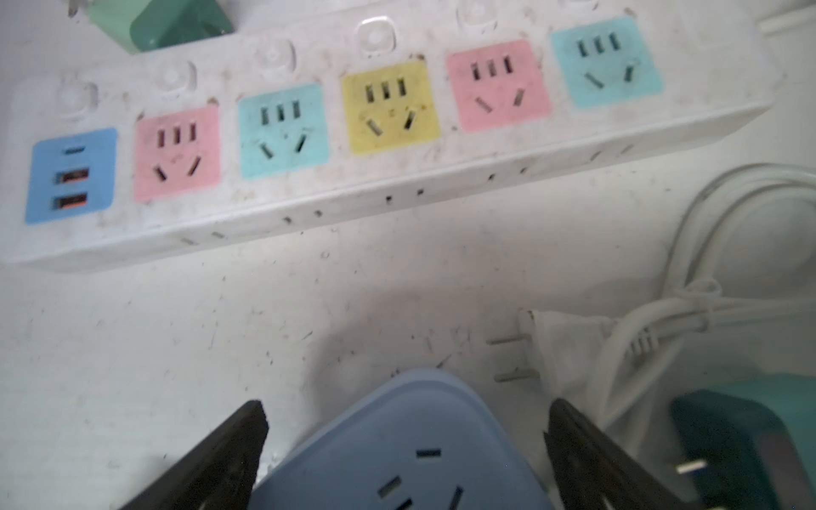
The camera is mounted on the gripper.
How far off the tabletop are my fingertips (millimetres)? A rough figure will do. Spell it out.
Twenty-three millimetres.
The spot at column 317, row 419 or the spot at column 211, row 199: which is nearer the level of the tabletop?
The spot at column 317, row 419.
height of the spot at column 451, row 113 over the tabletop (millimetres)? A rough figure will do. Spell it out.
Twenty-nine millimetres.
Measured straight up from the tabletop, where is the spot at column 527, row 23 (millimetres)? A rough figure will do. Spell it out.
Thirty millimetres.
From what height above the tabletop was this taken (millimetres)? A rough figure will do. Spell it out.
One hundred twenty-six millimetres.
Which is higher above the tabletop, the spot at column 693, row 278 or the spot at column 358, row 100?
The spot at column 358, row 100.
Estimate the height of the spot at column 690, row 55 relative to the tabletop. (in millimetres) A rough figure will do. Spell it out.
Twenty-nine millimetres.
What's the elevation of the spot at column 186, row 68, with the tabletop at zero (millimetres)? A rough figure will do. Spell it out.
Thirty-two millimetres.
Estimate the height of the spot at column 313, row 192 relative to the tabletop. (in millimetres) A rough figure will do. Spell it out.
Twenty-nine millimetres.
